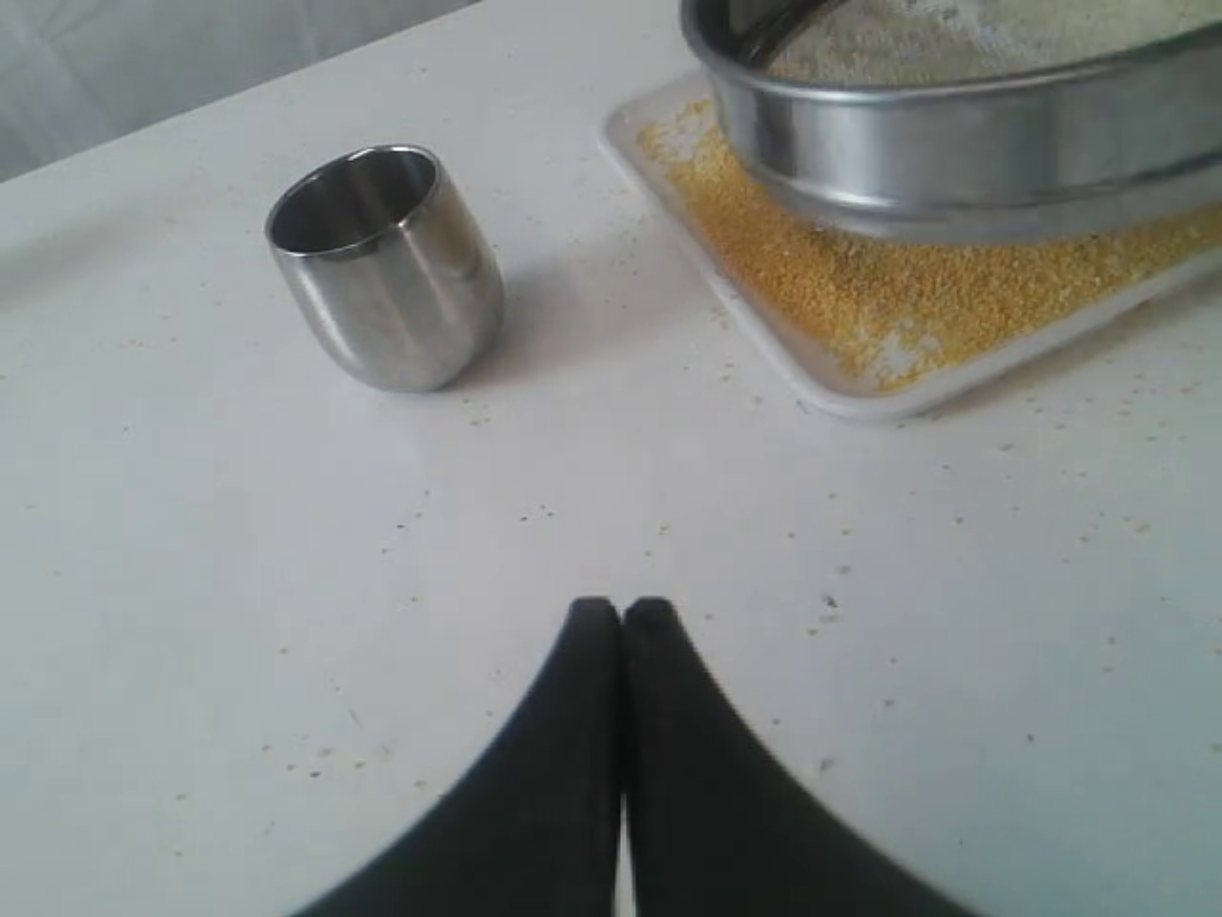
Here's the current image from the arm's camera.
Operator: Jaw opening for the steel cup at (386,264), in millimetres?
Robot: 70 millimetres
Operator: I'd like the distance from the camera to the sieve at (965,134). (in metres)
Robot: 0.239 metres
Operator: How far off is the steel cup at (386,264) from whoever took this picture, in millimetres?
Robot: 320 millimetres
